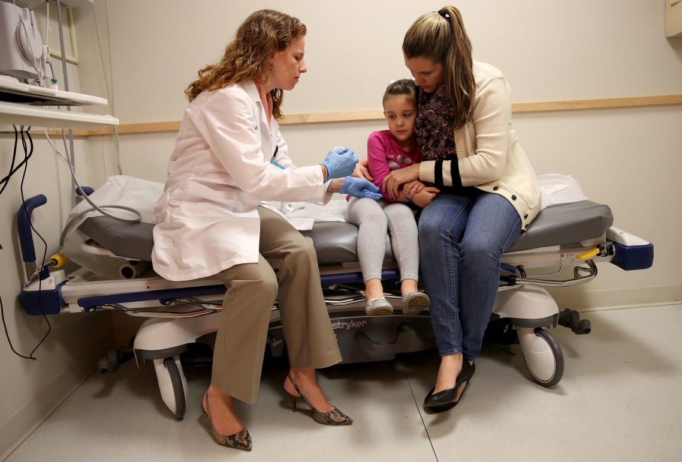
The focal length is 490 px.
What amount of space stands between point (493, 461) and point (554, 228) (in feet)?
2.44

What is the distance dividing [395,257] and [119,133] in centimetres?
136

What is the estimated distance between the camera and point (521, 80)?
2.18 m

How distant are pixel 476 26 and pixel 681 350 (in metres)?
1.56

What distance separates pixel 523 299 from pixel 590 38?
1.30 meters

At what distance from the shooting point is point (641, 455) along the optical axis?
4.37ft

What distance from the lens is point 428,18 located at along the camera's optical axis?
1.54 m

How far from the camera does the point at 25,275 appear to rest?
1.59 m

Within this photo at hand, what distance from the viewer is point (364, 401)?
64.7 inches

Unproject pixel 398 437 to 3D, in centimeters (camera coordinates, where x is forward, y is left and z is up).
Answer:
(145, -17, -62)

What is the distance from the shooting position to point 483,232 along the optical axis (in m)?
1.50

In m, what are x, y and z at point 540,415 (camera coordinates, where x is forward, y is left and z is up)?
(1.53, -0.63, -0.58)

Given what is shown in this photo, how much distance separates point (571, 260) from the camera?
170 centimetres

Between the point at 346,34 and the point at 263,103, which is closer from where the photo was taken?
the point at 263,103

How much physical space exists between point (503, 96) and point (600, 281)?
126 cm

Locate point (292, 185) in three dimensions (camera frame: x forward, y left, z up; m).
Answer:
(1.47, 0.15, 0.14)

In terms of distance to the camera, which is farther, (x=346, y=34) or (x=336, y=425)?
(x=346, y=34)

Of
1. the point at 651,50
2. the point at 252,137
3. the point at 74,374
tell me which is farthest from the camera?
the point at 651,50

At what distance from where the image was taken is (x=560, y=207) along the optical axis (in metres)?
1.72

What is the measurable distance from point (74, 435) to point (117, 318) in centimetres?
71

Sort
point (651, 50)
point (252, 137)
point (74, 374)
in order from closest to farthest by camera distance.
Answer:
point (252, 137)
point (74, 374)
point (651, 50)

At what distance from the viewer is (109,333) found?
2160 mm

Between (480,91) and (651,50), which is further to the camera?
(651,50)
